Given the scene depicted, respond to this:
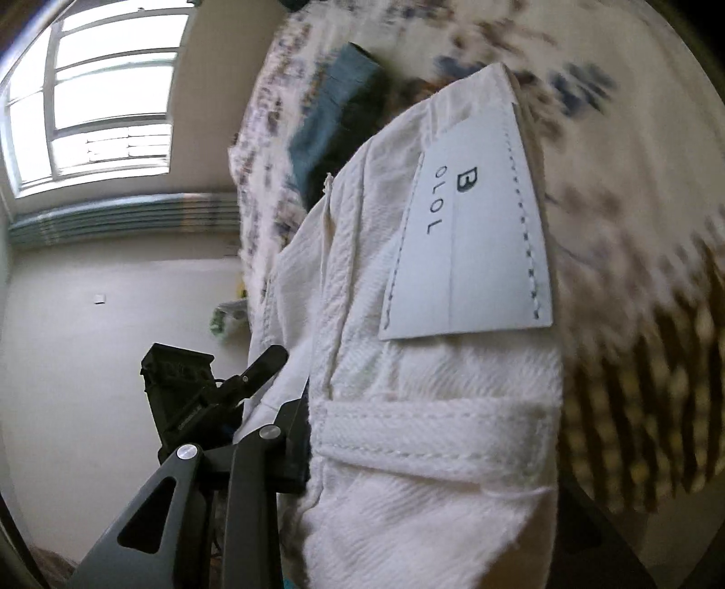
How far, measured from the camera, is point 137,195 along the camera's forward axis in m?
1.484

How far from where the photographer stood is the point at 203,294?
77.35 inches

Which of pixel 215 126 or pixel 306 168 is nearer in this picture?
pixel 306 168

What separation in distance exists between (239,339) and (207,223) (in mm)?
971

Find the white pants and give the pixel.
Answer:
(430,476)

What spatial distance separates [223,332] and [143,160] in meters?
1.503

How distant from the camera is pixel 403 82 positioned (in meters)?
0.288

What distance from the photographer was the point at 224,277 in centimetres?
211.6

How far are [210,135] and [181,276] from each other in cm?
113.0

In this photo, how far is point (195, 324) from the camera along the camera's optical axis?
1.827 meters

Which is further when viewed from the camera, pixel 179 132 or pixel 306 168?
pixel 179 132

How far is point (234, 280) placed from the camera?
2155mm

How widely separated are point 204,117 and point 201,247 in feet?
3.745

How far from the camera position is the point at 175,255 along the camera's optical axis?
1954 millimetres

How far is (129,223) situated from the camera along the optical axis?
58.53 inches

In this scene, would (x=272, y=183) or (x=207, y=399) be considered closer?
(x=207, y=399)

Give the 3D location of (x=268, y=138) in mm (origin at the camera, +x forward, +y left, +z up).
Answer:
(775, 304, 566)

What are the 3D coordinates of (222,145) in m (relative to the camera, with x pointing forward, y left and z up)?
(1.475, 0.915, 1.087)

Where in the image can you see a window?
[100, 91]
